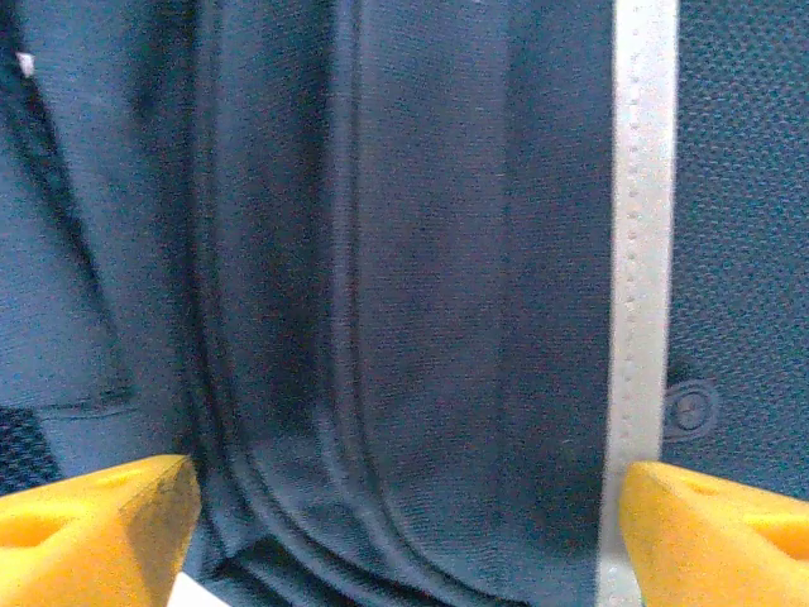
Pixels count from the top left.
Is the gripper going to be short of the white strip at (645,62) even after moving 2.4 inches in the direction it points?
No

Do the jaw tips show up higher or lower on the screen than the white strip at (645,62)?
Lower

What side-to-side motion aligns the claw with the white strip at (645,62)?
Right: 0.041 meters

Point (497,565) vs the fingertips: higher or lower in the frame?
Lower

